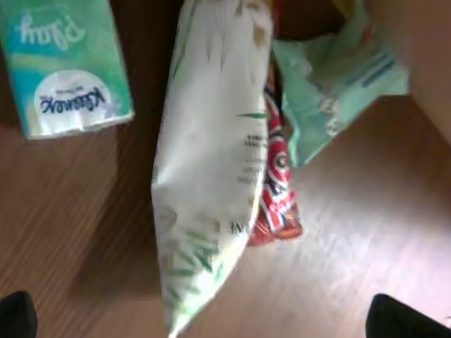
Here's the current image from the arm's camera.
Question: In the tool frame, what's the up/down move from the current aim to the Kleenex pack seen at (x=60, y=67)? (in inches)
Answer: up: 2.2 inches

Question: Operator question: is the Kleenex pack seen at (x=60, y=67) on the right of the gripper? (Y/N)
Answer: N

Question: Tell me how the hand must move, in its own frame, to be at the blurred white pouch seen at (x=207, y=166). (in inches)
Answer: right: 0.1 inches, then up: 0.2 inches, then forward: 3.8 inches

Question: find the forward offset of the Kleenex pack seen at (x=60, y=67) from the fingertips along the approach axis
(in inches)
Answer: approx. 3.4 inches

